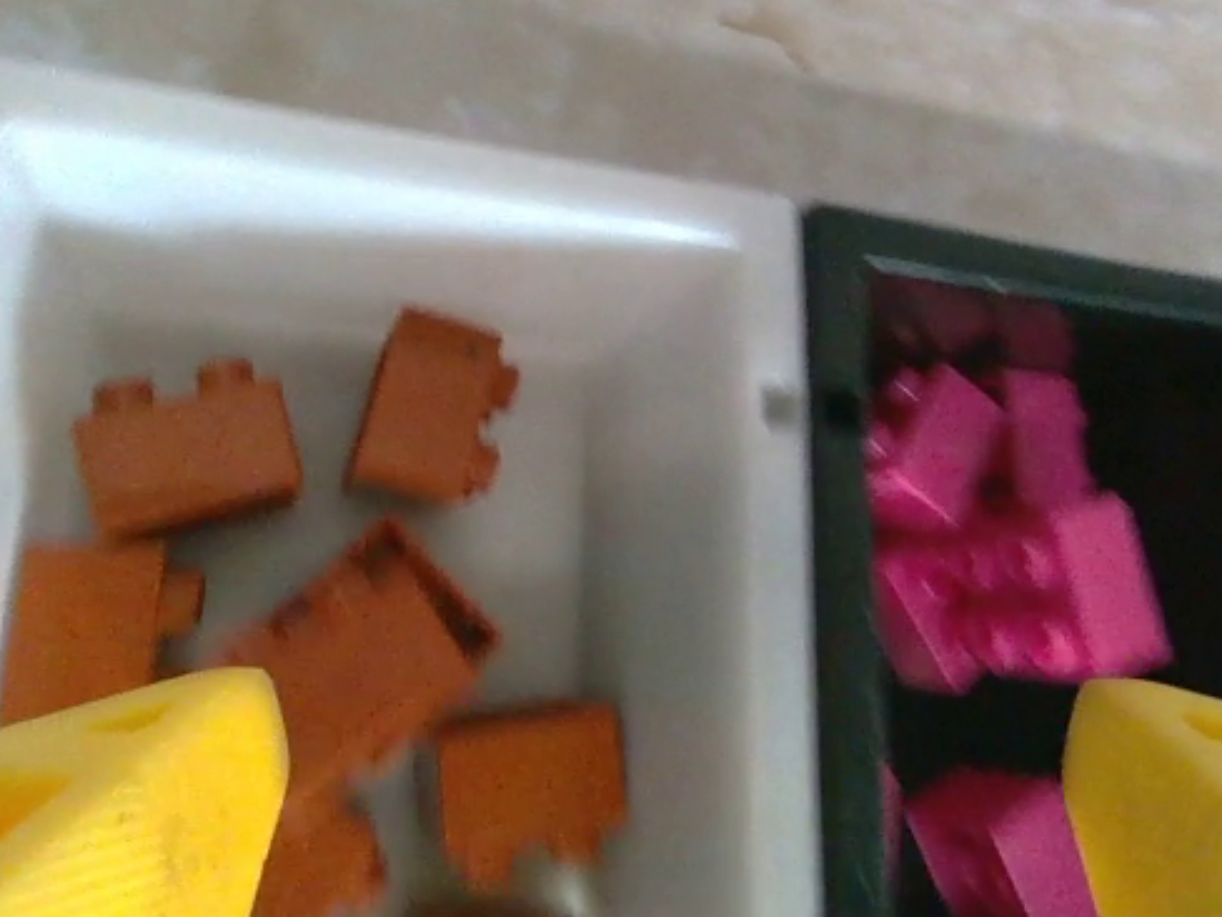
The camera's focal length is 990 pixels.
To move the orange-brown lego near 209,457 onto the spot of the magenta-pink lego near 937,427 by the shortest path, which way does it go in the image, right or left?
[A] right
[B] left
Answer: [A]
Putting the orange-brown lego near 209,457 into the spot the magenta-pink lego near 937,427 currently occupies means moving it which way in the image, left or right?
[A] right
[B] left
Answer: [A]
